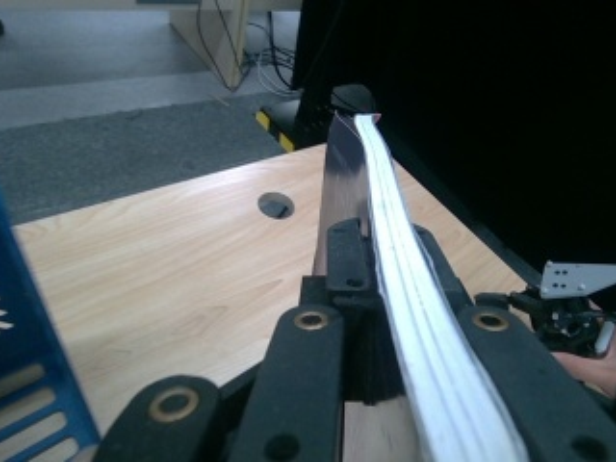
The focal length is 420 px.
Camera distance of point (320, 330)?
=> Estimated at 7.0 cm.
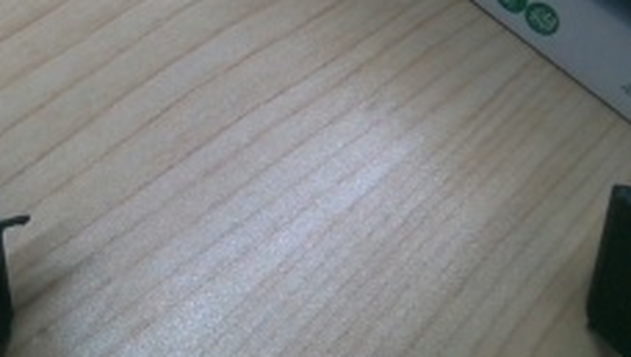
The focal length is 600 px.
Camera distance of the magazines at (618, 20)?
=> Estimated at 10.8 cm.
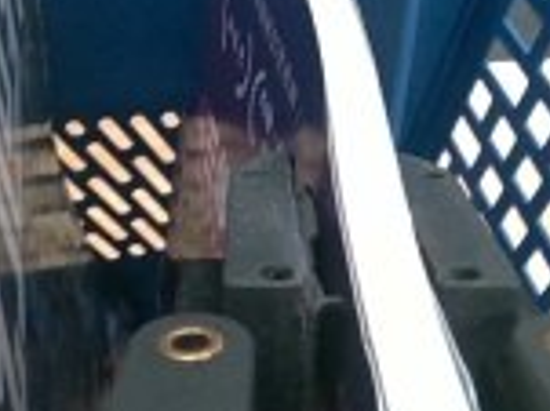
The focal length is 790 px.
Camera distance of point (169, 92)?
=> Estimated at 25.9 cm.
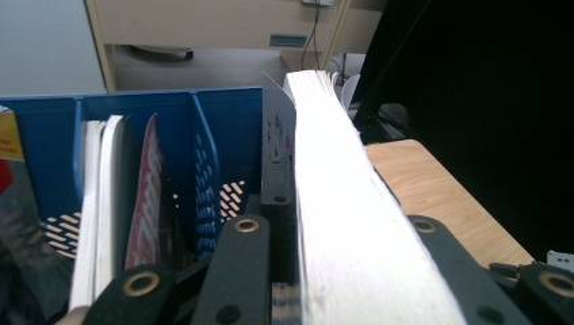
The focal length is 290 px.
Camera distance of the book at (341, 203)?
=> Estimated at 7.9 cm.
